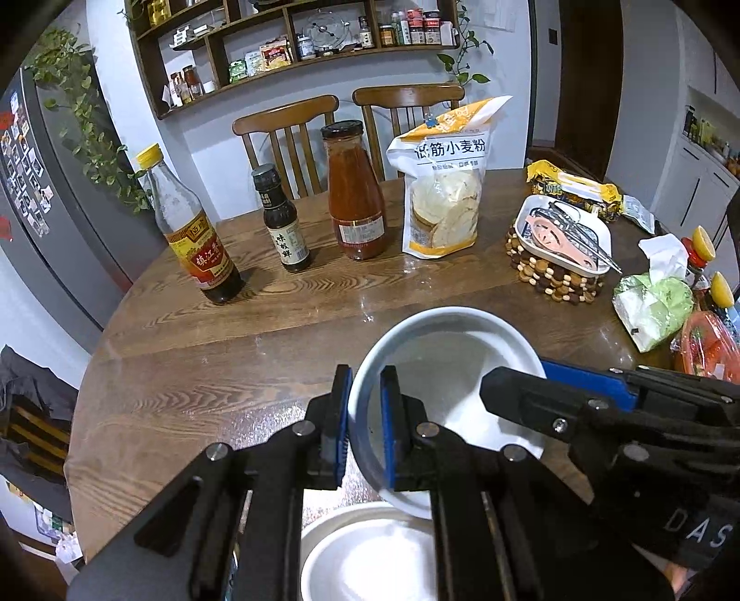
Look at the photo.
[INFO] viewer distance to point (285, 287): 38.3 cm.
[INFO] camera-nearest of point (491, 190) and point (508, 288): Point (508, 288).
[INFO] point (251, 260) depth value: 43.7 cm.
